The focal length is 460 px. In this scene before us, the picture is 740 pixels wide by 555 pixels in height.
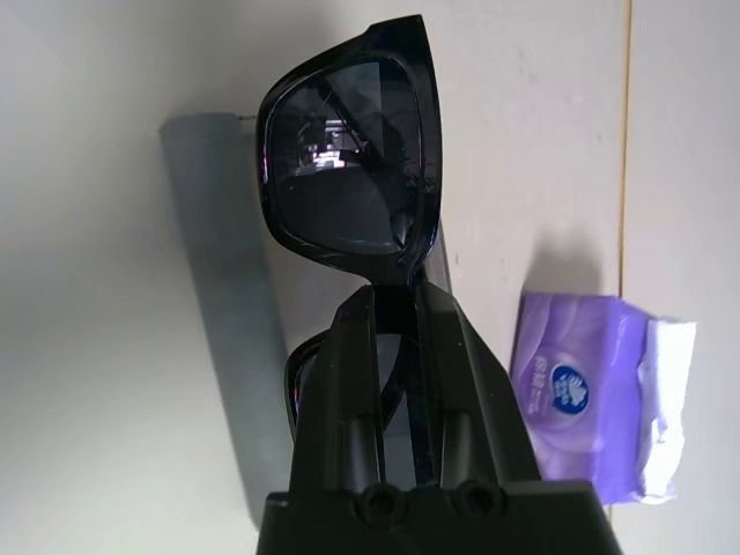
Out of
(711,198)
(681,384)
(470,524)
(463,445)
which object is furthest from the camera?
(711,198)

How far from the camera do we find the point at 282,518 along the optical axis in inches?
2.39

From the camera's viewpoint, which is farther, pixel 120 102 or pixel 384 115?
pixel 120 102

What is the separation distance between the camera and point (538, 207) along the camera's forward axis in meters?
0.320

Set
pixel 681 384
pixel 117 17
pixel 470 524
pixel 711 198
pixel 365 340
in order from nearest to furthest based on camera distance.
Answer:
pixel 470 524
pixel 365 340
pixel 117 17
pixel 681 384
pixel 711 198

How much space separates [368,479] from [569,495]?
0.032 m

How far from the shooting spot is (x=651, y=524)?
1.442ft

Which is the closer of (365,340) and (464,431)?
(464,431)

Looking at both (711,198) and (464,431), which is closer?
(464,431)

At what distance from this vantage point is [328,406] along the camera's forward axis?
86mm

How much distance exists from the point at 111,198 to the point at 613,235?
15.19 inches

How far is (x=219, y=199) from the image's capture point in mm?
174

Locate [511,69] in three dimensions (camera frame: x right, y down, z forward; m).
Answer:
(0.098, -0.139, 0.302)

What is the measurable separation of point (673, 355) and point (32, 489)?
0.308m

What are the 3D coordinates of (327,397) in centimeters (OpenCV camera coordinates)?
(-0.7, 2.3, 8.8)

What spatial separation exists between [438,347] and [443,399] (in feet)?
0.051

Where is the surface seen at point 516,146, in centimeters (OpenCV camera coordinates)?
(10.2, -8.8, 30.4)

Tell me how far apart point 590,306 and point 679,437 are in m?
0.091

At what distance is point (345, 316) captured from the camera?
4.45 inches

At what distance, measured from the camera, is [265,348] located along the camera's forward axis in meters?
0.180

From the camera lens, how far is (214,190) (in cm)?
17.3

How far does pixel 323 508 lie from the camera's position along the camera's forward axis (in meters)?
0.062
